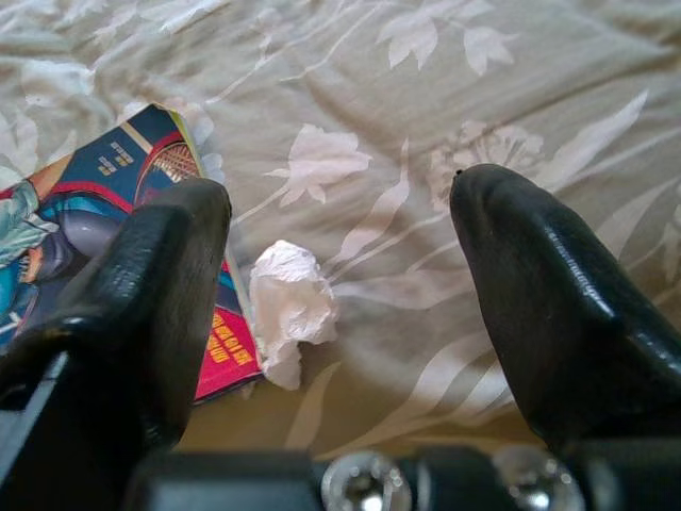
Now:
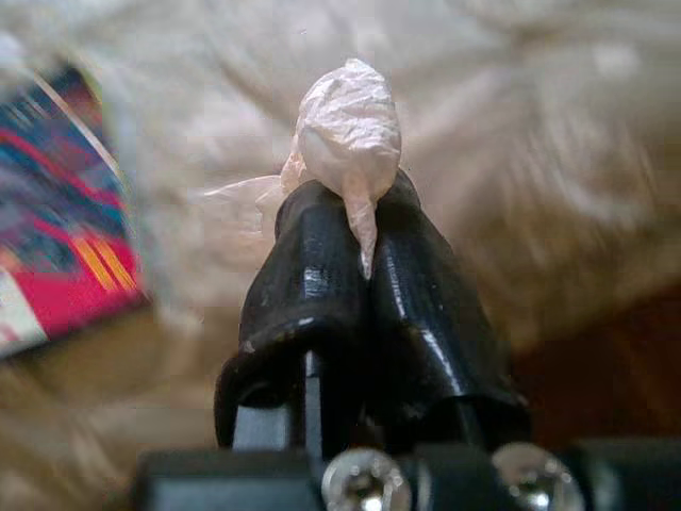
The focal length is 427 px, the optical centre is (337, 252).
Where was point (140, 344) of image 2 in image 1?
[255, 416]
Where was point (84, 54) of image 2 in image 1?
[162, 85]
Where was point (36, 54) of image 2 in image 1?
[112, 87]
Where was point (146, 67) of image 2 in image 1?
[229, 97]
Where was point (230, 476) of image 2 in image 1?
on the gripper
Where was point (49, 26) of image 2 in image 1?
[122, 54]
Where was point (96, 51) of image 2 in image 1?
[174, 81]
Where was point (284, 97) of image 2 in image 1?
[388, 128]
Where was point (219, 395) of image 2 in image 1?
on the gripper
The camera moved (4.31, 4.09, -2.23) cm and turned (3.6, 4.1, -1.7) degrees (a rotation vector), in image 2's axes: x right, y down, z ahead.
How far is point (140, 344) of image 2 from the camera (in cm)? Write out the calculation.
Same point in image 1: (255, 416)
Lens distortion: small
Corrected for the turn = (255, 416) rotated by (-3.6, -4.1, 1.7) degrees = (215, 448)
Parallax in y = 448 - 344 = 104 px
Pixels from centre = 448 - 252 = 196 px
Depth = (focal length * move down - pixels from centre * move ahead) / parallax = (427 * 4.09 - 196 * (-2.23)) / 104 = (1746.43 - (-437.08)) / 104 = 2183.51 / 104 = 21.0 cm
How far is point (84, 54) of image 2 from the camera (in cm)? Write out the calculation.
Same point in image 1: (162, 85)
Lens distortion: small
Corrected for the turn = (162, 85) rotated by (-3.6, -4.1, 1.7) degrees = (134, 105)
Parallax in y = 105 - 54 = 51 px
Pixels from centre = 105 - 252 = -147 px
Depth = (focal length * move down - pixels from centre * move ahead) / parallax = (427 * 4.09 - (-147) * (-2.23)) / 51 = (1746.43 - 327.81) / 51 = 1418.62 / 51 = 27.8 cm
